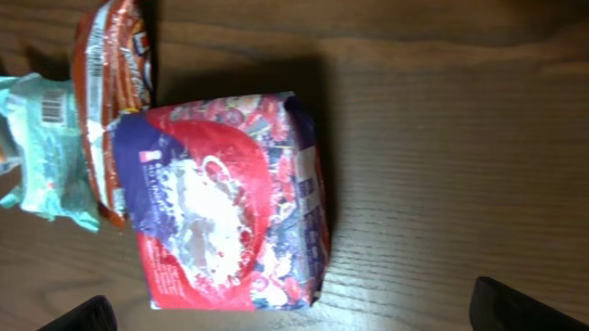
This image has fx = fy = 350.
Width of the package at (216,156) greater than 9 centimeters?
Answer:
Yes.
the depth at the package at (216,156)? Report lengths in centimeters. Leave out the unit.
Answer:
19.3
